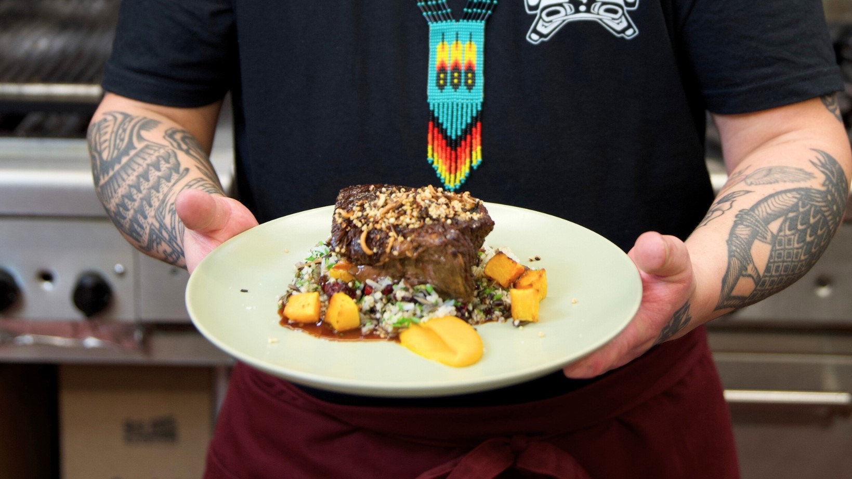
Input: Work out how long the light green plate located at (390,367) is. Measure in inches.
Output: about 10.3 in
Input: What would the food on plate located at (411,274) measure tip to tip, in inches?
Output: about 6.2 in
Input: Tell me: the braised meat or the light green plate located at (390,367), which is nearer the camera?
Output: the light green plate
